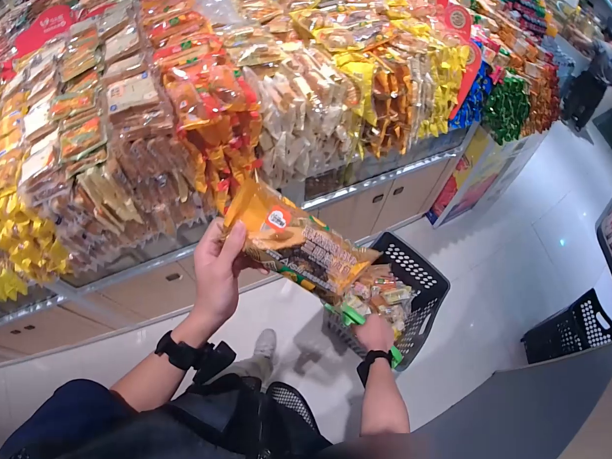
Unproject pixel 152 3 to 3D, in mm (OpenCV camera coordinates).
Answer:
(-464, -782, 725)

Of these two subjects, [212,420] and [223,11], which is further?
[223,11]

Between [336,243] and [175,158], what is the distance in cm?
45.9

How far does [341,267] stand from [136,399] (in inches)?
12.30

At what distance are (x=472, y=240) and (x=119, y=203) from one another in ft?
6.09

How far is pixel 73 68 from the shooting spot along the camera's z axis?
561mm

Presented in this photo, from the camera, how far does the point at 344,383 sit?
52.70 inches

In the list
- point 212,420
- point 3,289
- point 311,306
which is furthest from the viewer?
point 311,306

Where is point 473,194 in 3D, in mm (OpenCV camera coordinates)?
(984, -202, 1566)

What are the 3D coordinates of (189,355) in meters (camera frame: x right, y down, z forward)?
(-0.143, 0.162, 0.345)

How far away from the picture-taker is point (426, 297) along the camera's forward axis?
4.101 feet

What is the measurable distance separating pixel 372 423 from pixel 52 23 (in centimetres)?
150.9

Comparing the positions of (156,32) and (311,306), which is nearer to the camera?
(156,32)

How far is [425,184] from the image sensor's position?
4.559 ft

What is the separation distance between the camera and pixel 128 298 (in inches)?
39.55

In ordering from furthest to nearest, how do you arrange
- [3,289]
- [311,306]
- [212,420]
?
1. [311,306]
2. [3,289]
3. [212,420]

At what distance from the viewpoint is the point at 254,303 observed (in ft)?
4.88

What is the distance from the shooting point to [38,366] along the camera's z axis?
1.03 metres

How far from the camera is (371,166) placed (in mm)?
1065

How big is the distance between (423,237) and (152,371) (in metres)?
1.69

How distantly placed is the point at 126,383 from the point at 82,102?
2.058 ft

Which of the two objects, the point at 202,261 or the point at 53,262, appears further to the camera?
the point at 53,262

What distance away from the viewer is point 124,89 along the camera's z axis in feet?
1.76
